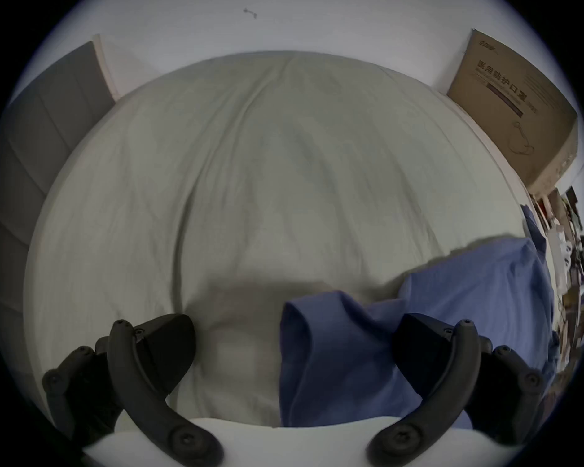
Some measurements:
does the spot at column 426, row 111 sit closer to the lens than the spot at column 364, row 213 does
1: Yes 2: No
2: No

For the spot at column 206, row 176 and the spot at column 235, row 266, whose distance to the camera is larger?
1: the spot at column 206, row 176 2: the spot at column 235, row 266
1: the spot at column 206, row 176

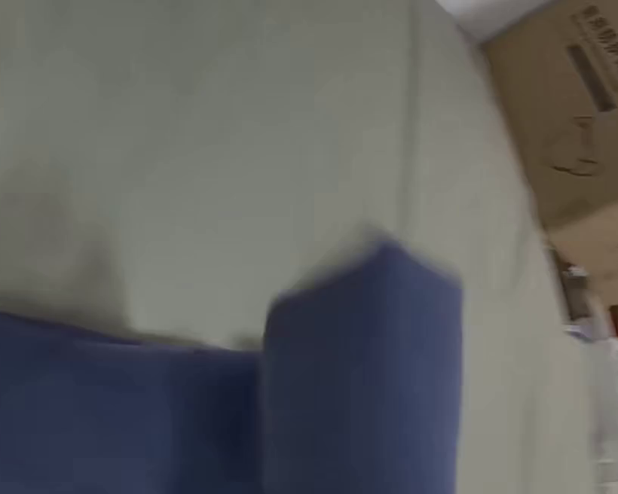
does the spot at column 289, row 213 sit closer to the lens than the spot at column 50, row 327 does
1: No 2: Yes
1: No

For the spot at column 510, row 113 and the spot at column 266, row 253, whose distance to the camera is larger?
1: the spot at column 266, row 253 2: the spot at column 510, row 113
2: the spot at column 510, row 113

